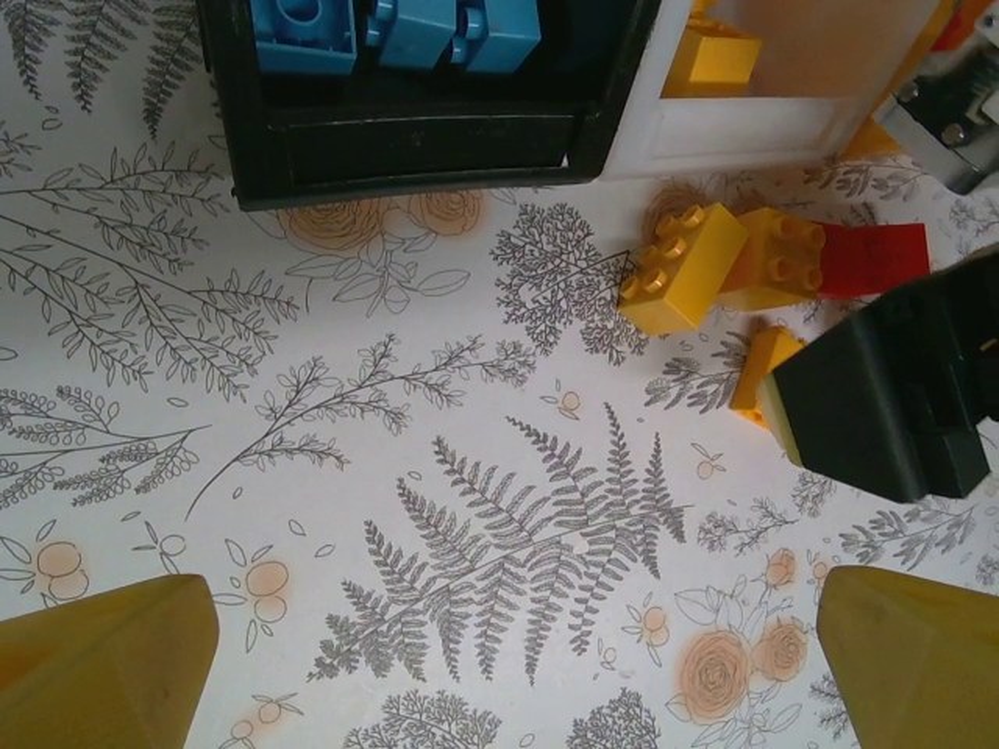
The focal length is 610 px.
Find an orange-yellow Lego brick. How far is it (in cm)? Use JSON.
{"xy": [667, 297], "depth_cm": 22.3}
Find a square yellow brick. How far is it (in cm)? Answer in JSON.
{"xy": [771, 347], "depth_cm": 26.6}
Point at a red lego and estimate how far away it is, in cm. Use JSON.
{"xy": [868, 261], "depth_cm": 27.6}
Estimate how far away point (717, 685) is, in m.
0.267
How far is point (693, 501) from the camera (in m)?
0.264
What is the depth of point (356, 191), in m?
0.180
